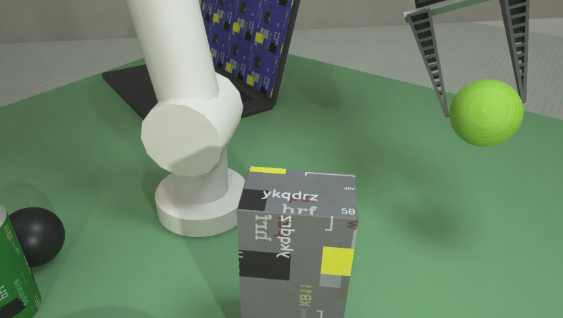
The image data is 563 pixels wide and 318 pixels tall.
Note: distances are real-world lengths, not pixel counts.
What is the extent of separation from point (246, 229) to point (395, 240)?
275 mm

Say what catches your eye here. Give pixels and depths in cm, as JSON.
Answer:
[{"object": "ball", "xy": [38, 234], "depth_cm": 45.8}, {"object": "box", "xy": [296, 244], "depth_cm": 33.3}]

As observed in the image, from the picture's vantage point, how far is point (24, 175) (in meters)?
0.639

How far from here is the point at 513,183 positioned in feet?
2.134

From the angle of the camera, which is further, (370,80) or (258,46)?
(370,80)

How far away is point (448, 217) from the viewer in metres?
0.580

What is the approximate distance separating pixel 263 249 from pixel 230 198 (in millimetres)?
216

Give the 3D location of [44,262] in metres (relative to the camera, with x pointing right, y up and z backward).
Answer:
(-0.259, -0.113, -0.475)

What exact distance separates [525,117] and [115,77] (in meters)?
0.842

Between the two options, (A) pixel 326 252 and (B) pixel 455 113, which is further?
(B) pixel 455 113

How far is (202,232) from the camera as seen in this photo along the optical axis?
0.529 m

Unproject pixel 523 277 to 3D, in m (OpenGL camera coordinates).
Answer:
(0.276, -0.135, -0.494)

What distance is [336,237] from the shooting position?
32.6 cm

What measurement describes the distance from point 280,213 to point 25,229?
0.302m

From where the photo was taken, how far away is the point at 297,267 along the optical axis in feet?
1.136

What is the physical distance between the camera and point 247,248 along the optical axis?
13.41 inches

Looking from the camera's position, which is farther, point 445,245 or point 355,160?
point 355,160

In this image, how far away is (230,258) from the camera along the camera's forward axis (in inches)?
20.02
